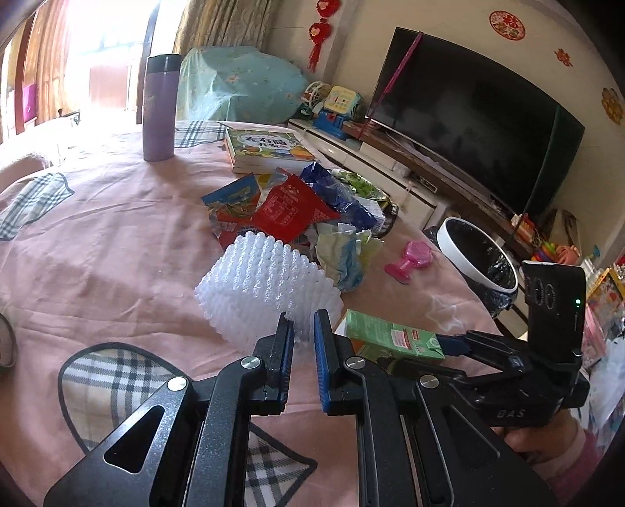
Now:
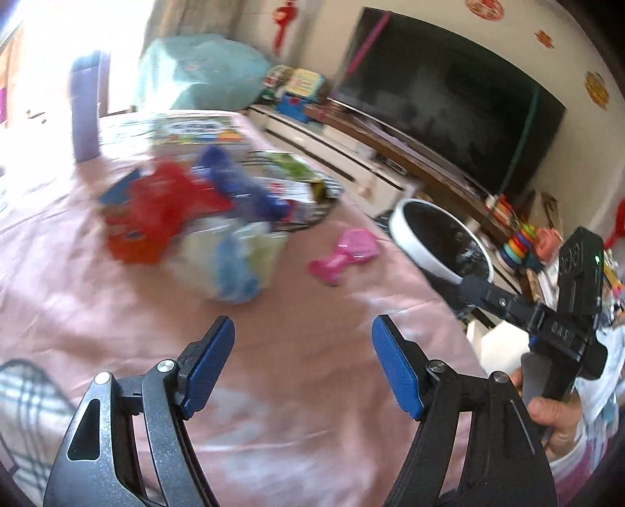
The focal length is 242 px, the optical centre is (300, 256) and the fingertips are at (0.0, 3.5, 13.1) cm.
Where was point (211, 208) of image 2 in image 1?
[325, 216]
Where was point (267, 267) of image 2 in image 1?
[366, 265]
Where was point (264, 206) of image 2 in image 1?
[360, 218]
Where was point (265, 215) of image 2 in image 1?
[360, 225]
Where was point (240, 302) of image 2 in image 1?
[348, 291]
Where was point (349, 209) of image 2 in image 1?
[408, 224]
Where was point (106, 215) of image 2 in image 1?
[211, 213]
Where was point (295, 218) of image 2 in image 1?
[372, 230]
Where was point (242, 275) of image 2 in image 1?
[354, 269]
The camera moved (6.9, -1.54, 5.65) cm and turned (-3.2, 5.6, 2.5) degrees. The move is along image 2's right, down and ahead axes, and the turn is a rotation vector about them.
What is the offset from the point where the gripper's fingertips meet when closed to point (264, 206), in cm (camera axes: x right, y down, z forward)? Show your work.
Match in image 1: (360, 218)
Lens distortion: small
Corrected for the turn = (360, 218) rotated by (3.2, -5.6, -2.5) degrees = (334, 203)
Parallax in x = 334 - 264 = 70 px
Pixels from centre = 334 - 300 = 34 px
Depth = (focal length · move right - pixels from centre · move ahead) / parallax = (242 · 6.9 - 34 · 5.65) / 70 = (1669.8 - 192.1) / 70 = 1477.7 / 70 = 21.1 cm
Right of the camera ≈ -3.2 cm
Down from the camera ≈ -4.5 cm
From the fingertips = (right, down, depth) - fingertips = (-3.2, -4.5, 21.1) - (0.0, 3.5, 13.1) = (-3.2, -8.0, 8.0) cm
Is that point where the fingertips would close? no
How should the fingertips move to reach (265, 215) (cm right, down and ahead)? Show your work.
Match in image 1: (360, 225)
Lens distortion: small
Corrected for the turn = (360, 225) rotated by (3.2, -5.6, -2.5) degrees = (334, 210)
Parallax in x = 334 - 265 = 69 px
Pixels from centre = 334 - 300 = 34 px
Depth = (focal length · move right - pixels from centre · move ahead) / parallax = (242 · 6.9 - 34 · 5.65) / 69 = (1669.8 - 192.1) / 69 = 1477.7 / 69 = 21.4 cm
Right of the camera = (x - centre x) · depth / focal length = (265 - 300) · 21.4 / 242 = -3.1 cm
Down from the camera = (y - centre y) · depth / focal length = (215 - 256) · 21.4 / 242 = -3.6 cm
From the fingertips = (right, down, depth) - fingertips = (-3.1, -3.6, 21.4) - (0.0, 3.5, 13.1) = (-3.1, -7.1, 8.3) cm
Is that point where the fingertips would close? no
